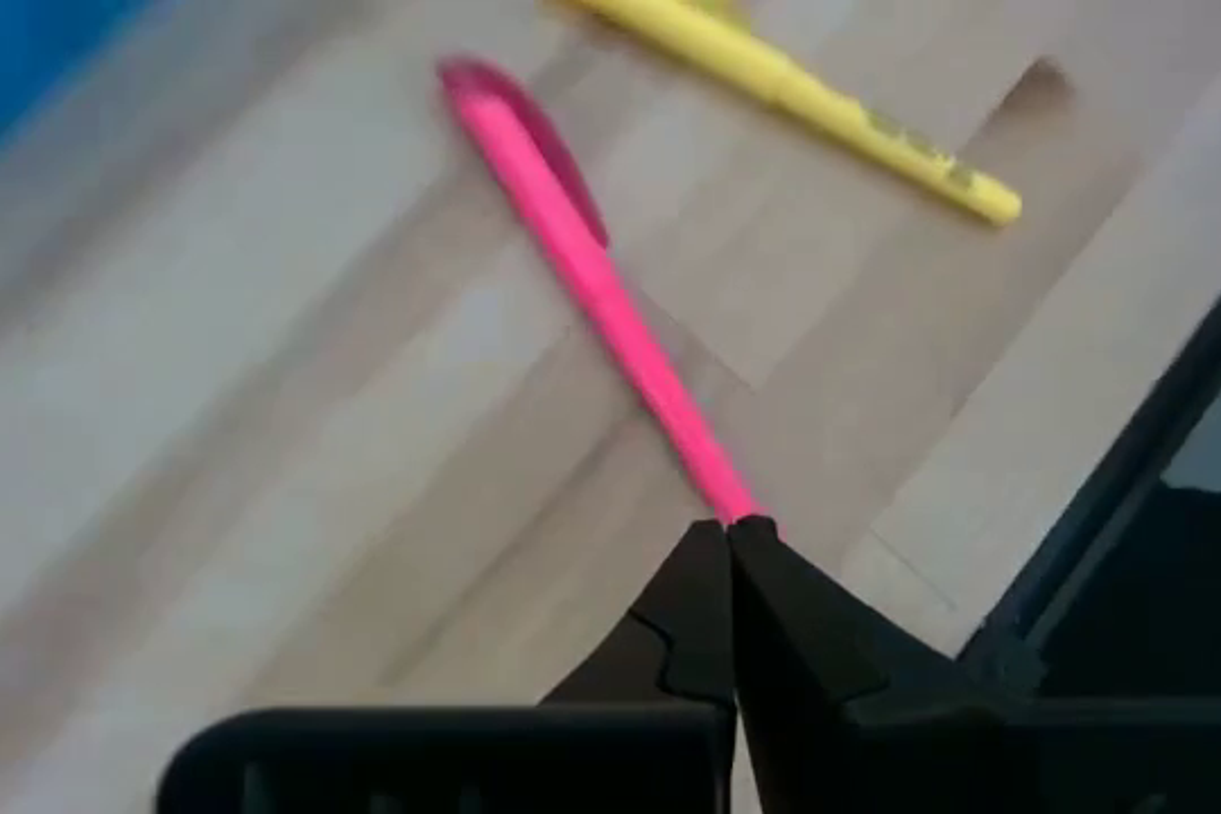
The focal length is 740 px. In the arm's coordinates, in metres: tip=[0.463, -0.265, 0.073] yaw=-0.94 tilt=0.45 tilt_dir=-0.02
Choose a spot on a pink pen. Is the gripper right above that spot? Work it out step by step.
Pink pen: pixel (598, 283)
Spot straight below the gripper: (606, 495)
Error right in the image ≈ -0.003 m
Error up in the image ≈ 0.052 m
Image right, in the arm's axes = (cos(yaw), sin(yaw)) = (cos(-0.94), sin(-0.94)) = (0.590, -0.808)
Image up, in the arm's axes = (-sin(yaw), cos(yaw)) = (0.808, 0.590)
Move = error right × image right + error up × image up = -0.003 × (0.590, -0.808) + 0.052 × (0.808, 0.590) = (0.040, 0.033) m
Target = tip + move = (0.463, -0.265) + (0.040, 0.033) = (0.503, -0.232) m
Distance to move = √(0.040² + 0.033²) = 0.052 m
Lined up (within 0.02 m)? 0.052 ≥ 0.02, so no
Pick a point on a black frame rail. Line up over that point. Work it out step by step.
Black frame rail: pixel (1140, 487)
Spot straight below the gripper: (606, 495)
Error right in the image ≈ 0.163 m
Error up in the image ≈ -0.003 m
Image right, in the arm's axes = (cos(yaw), sin(yaw)) = (cos(-0.94), sin(-0.94)) = (0.590, -0.808)
Image up, in the arm's axes = (-sin(yaw), cos(yaw)) = (0.808, 0.590)
Move = error right × image right + error up × image up = 0.163 × (0.590, -0.808) + (-0.003) × (0.808, 0.590) = (0.094, -0.133) m
Target = tip + move = (0.463, -0.265) + (0.094, -0.133) = (0.557, -0.398) m
Distance to move = √(0.094² + (-0.133)²) = 0.163 m
Lined up to begin with (within 0.02 m)? 0.163 ≥ 0.02, so no
